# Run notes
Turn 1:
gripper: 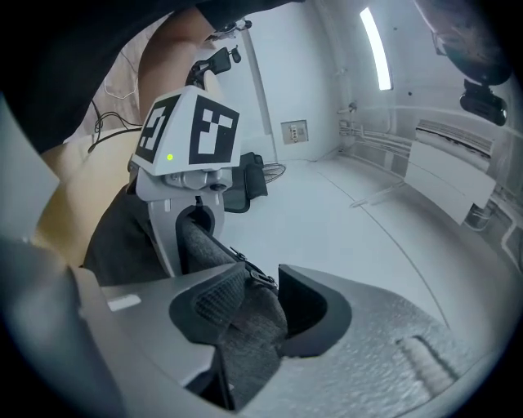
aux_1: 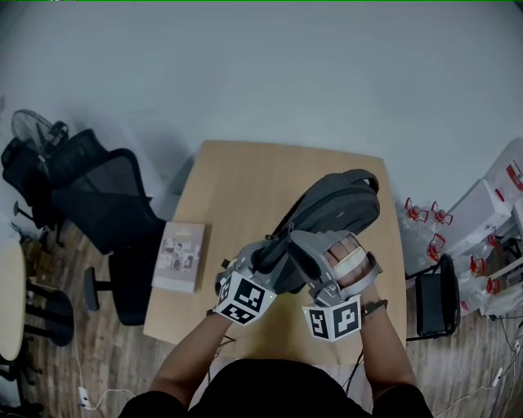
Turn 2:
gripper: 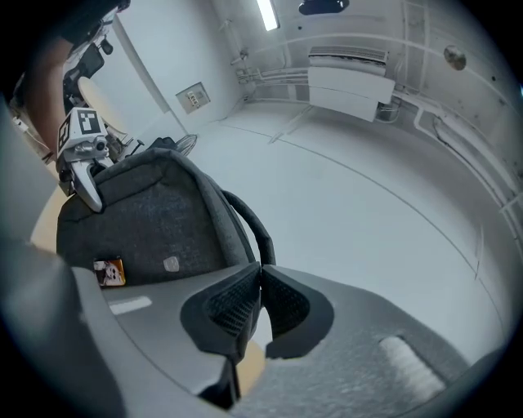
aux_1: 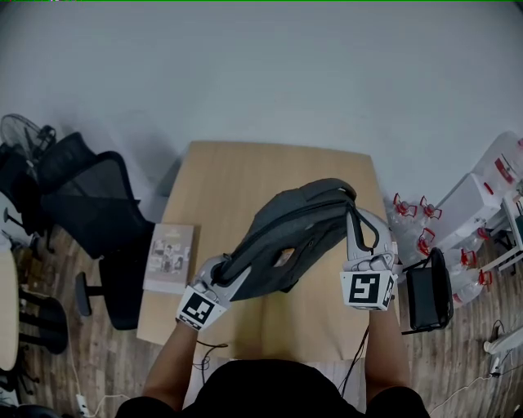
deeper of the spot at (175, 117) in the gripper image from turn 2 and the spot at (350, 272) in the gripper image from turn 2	The spot at (175, 117) in the gripper image from turn 2.
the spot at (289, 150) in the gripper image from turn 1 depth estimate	2.350 meters.
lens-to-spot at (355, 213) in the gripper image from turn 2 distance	0.678 meters.
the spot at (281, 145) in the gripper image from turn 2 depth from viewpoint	1.196 meters.
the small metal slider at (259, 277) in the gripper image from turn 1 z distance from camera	0.121 meters.
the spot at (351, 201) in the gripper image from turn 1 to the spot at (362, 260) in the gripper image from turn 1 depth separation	0.505 meters.
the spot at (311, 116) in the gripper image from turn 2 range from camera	1.403 meters.
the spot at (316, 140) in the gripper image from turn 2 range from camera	1.113 meters.
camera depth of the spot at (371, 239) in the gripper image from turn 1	0.747 meters.
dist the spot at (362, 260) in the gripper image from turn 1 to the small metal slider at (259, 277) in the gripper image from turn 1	0.913 meters.
